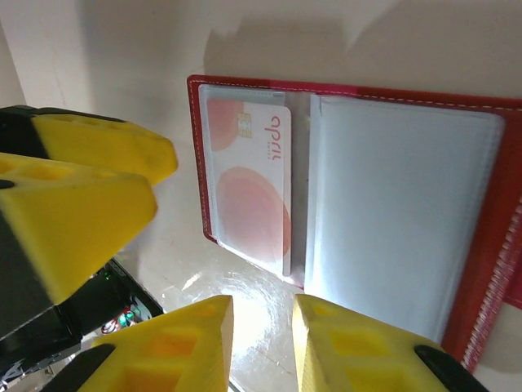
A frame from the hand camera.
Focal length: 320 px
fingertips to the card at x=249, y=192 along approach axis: 8 cm
